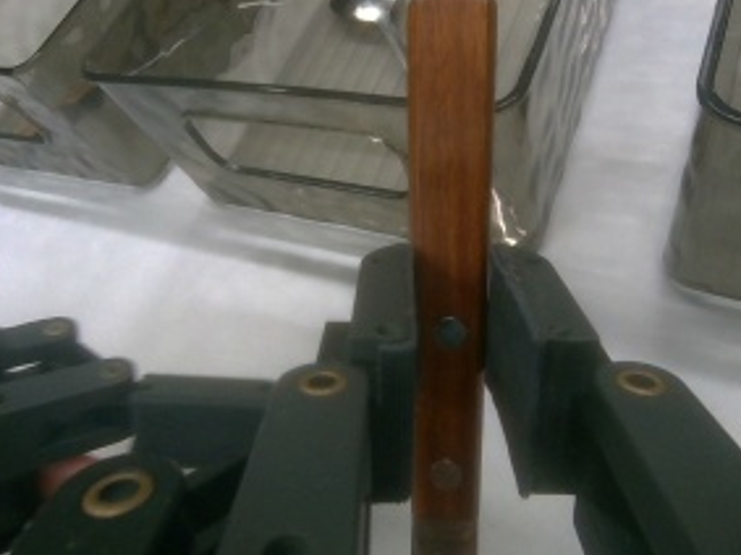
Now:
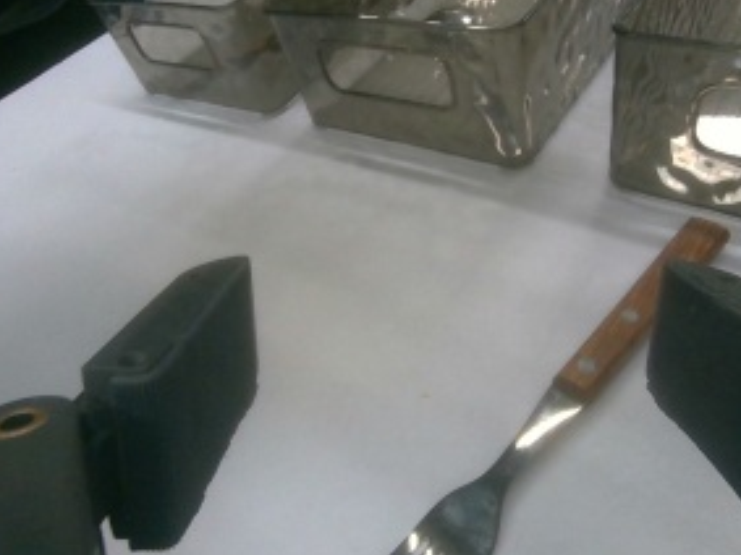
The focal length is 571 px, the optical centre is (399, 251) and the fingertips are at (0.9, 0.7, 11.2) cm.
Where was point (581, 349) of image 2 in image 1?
out of view
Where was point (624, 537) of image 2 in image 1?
out of view
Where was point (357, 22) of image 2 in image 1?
[235, 91]
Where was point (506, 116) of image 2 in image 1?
[501, 206]
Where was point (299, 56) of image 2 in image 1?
[161, 129]
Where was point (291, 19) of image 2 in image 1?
[131, 87]
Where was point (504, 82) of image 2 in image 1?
[494, 171]
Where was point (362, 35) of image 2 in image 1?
[249, 107]
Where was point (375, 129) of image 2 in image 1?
[300, 210]
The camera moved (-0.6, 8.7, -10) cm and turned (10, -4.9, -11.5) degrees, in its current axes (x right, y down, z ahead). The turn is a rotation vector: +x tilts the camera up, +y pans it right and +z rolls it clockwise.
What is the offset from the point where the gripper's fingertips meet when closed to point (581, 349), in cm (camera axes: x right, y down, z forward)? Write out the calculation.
Match in image 1: out of view, so can't triangulate
Depth by eye ≈ 20.4 cm
Right of the camera = (x - centre x) * depth / focal length = (581 - 399) * 20.4 / 571 = 6.5 cm
Down from the camera = (y - centre y) * depth / focal length = (349 - 251) * 20.4 / 571 = 3.5 cm
Offset = (right, down, depth) - fingertips = (6.5, 3.5, 20.4) - (0.9, 0.7, 11.2) = (5.6, 2.8, 9.2) cm
Between the fingers? no
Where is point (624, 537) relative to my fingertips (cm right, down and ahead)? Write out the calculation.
Match in image 1: out of view, so can't triangulate
Depth by eye ≈ 16.7 cm
Right of the camera = (x - centre x) * depth / focal length = (624 - 399) * 16.7 / 571 = 6.6 cm
Down from the camera = (y - centre y) * depth / focal length = (537 - 251) * 16.7 / 571 = 8.4 cm
Offset = (right, down, depth) - fingertips = (6.6, 8.4, 16.7) - (0.9, 0.7, 11.2) = (5.7, 7.7, 5.5) cm
Between the fingers? no
